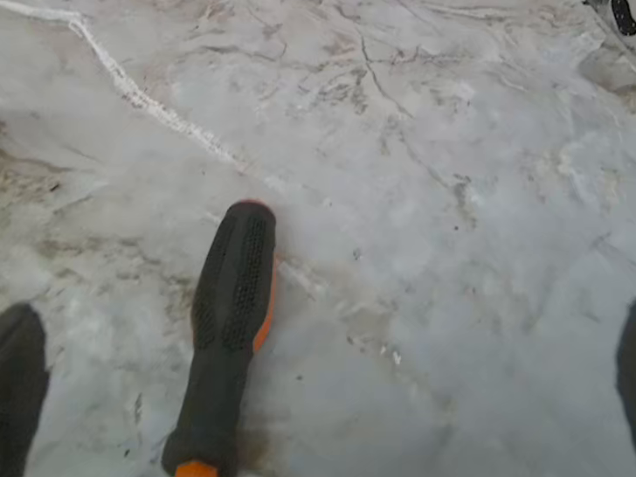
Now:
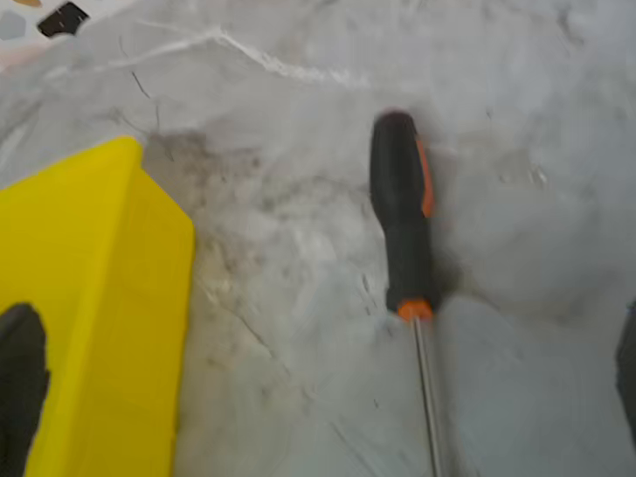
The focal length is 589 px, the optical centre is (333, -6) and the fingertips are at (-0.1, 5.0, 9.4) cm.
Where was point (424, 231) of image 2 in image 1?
[244, 370]
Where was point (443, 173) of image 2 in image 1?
[285, 303]
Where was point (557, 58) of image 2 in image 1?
[444, 229]
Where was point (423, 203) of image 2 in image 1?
[256, 333]
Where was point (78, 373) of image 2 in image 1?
out of view
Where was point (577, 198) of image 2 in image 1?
[430, 402]
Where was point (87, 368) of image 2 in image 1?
out of view
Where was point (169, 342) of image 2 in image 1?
out of view
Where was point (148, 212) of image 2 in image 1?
out of view
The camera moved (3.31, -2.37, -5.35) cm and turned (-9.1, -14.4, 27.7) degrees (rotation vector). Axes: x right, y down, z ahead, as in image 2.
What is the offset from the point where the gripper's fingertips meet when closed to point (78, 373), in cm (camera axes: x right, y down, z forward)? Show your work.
Match in image 1: out of view, so can't triangulate
Estimated depth ~ 23.1 cm
Right of the camera ~ -10.0 cm
Down from the camera ~ 13.9 cm
Offset = (right, down, depth) - fingertips = (-10.0, 13.9, 23.1) - (-0.1, 5.0, 9.4) = (-9.9, 8.9, 13.7) cm
Is that point where the fingertips would close? no
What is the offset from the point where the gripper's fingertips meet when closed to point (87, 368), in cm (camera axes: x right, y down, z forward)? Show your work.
Match in image 1: out of view, so can't triangulate
Estimated depth ~ 23.5 cm
Right of the camera ~ -9.8 cm
Down from the camera ~ 14.0 cm
Offset = (right, down, depth) - fingertips = (-9.8, 14.0, 23.5) - (-0.1, 5.0, 9.4) = (-9.7, 9.0, 14.1) cm
Is that point where the fingertips would close? no
